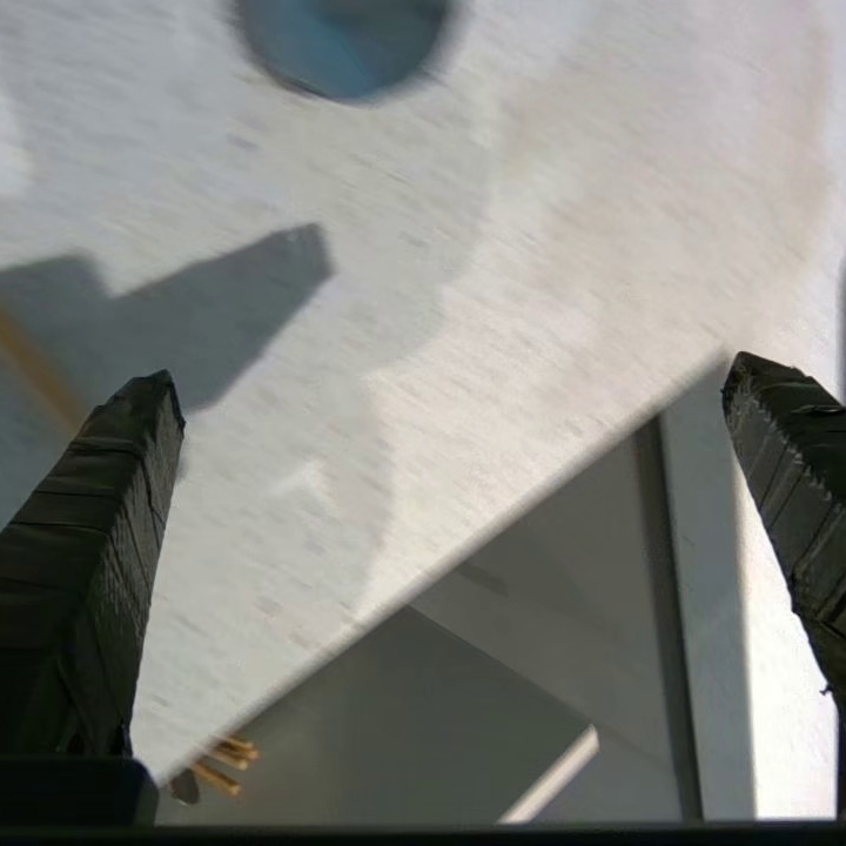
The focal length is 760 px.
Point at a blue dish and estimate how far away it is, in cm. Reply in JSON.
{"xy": [341, 42], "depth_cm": 16.7}
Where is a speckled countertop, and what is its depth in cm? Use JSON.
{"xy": [449, 234], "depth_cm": 21.0}
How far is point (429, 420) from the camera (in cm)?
22.3
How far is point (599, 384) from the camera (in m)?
0.265
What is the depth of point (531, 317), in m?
0.237
